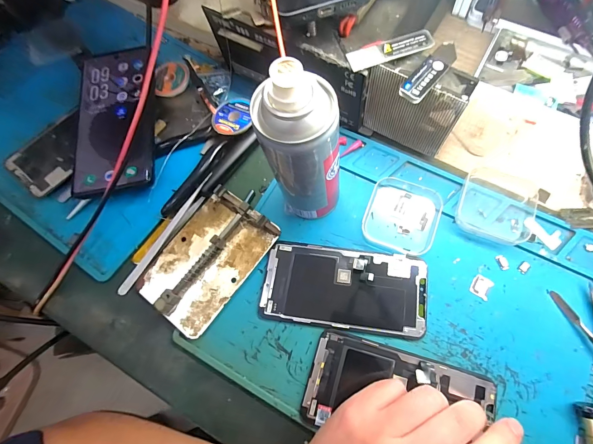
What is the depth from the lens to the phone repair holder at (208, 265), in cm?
27.0
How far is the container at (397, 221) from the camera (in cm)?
28.1
